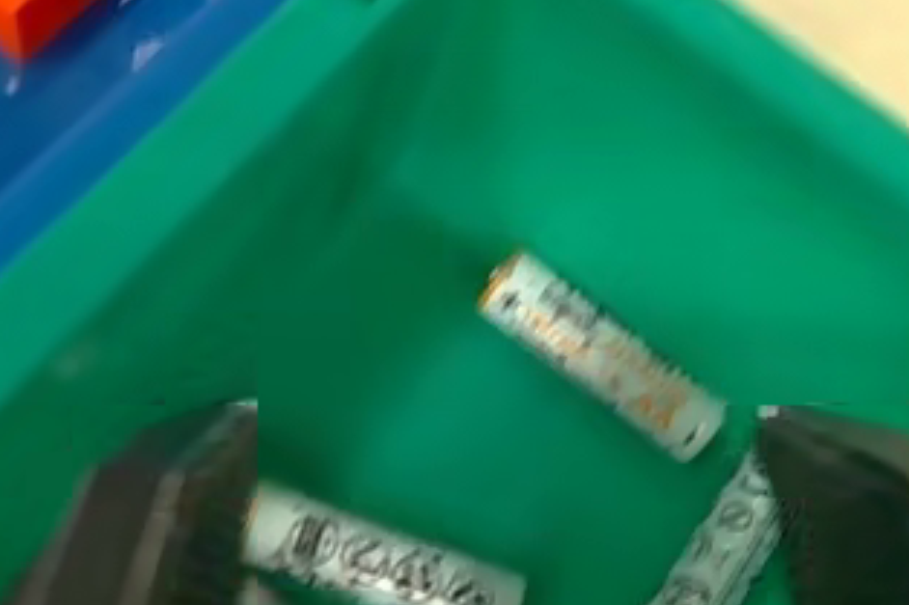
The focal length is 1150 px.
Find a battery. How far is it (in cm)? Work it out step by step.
Location: (528, 299)
Edges: (492, 275), (711, 435)
Apparent size = sqrt((711 - 492)**2 + (435 - 275)**2) = 271 px
True size ~ 5.2 cm
Depth = focal length * true size / apparent size = 1150 * 5.2 / 271 = 22.1 cm
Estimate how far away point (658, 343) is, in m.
0.22
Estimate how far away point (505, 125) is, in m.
0.20
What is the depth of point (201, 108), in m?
0.15
